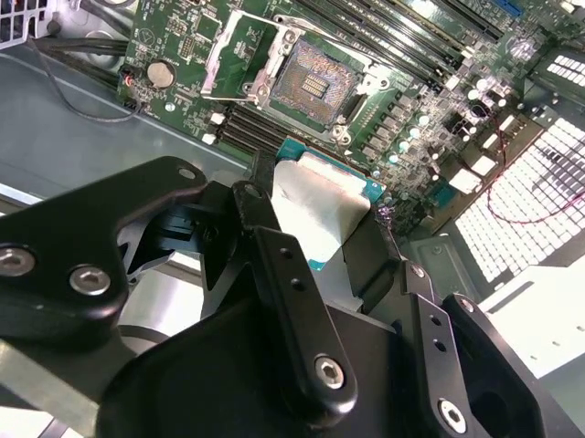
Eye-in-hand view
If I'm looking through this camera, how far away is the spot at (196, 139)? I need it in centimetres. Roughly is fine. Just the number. 32
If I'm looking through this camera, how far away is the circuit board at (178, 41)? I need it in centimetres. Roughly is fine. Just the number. 28
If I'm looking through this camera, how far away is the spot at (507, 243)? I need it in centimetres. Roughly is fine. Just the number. 26
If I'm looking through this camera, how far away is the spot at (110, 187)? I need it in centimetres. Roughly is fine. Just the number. 9
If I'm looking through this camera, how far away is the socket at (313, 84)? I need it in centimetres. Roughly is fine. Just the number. 29
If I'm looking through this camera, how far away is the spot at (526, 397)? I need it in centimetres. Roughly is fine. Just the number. 8
